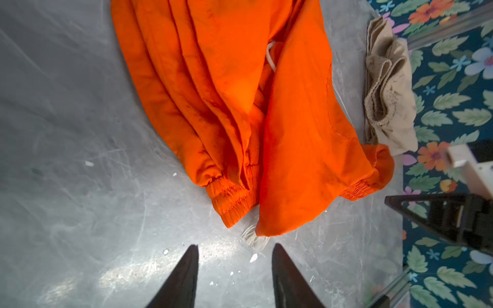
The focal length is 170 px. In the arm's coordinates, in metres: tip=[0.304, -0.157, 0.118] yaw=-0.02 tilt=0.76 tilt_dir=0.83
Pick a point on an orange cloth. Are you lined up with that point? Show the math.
Orange cloth: at (240, 118)
Where the gripper would land if lowered straight down: (181, 214)
Offset right in the image: about 0.038 m
Offset up in the image: about 0.090 m
Image right, in the arm's axes = (cos(yaw), sin(yaw)) = (cos(-0.02), sin(-0.02)) = (1.000, -0.020)
Image up, in the arm's axes = (-sin(yaw), cos(yaw)) = (0.020, 1.000)
Move = offset right * image right + offset up * image up = 0.038 * (1.000, -0.020) + 0.090 * (0.020, 1.000) = (0.040, 0.089) m
New position = tip + move = (0.304, -0.157) + (0.040, 0.089) = (0.344, -0.068) m
Distance to move = sqrt(0.040^2 + 0.089^2) = 0.098 m
Lined up (within 0.02 m)? 0.098 >= 0.02, so no
